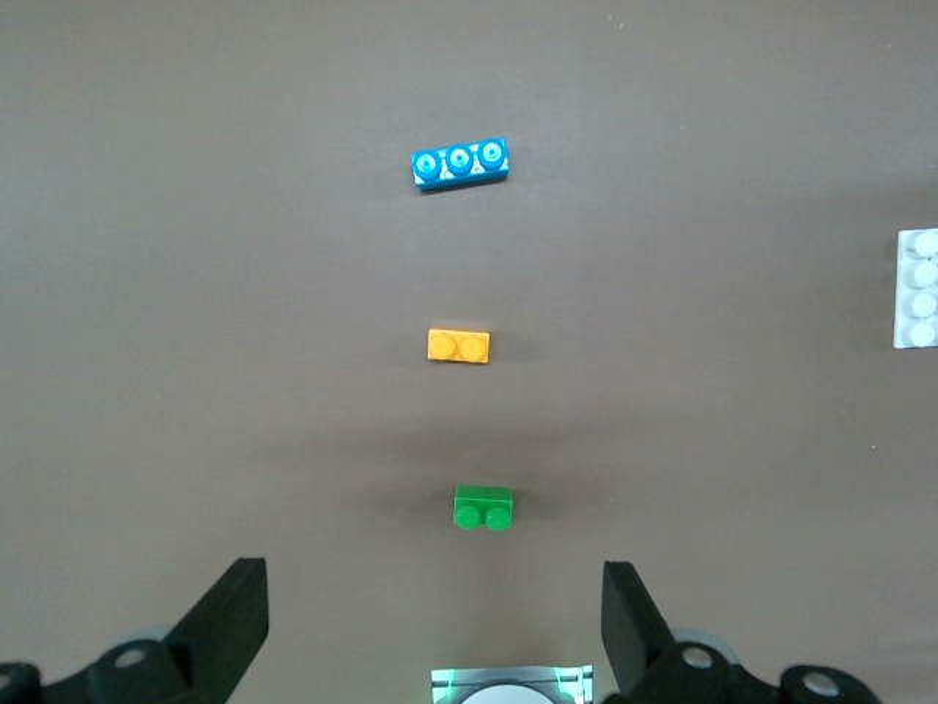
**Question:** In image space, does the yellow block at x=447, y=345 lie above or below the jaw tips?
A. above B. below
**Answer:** A.

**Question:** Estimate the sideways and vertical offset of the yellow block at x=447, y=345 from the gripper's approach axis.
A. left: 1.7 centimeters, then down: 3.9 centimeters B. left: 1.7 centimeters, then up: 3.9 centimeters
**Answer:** B.

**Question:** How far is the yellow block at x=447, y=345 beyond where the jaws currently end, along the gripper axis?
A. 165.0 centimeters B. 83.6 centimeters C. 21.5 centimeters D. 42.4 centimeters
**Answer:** D.

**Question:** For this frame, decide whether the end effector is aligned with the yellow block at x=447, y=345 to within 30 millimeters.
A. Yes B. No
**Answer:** B.

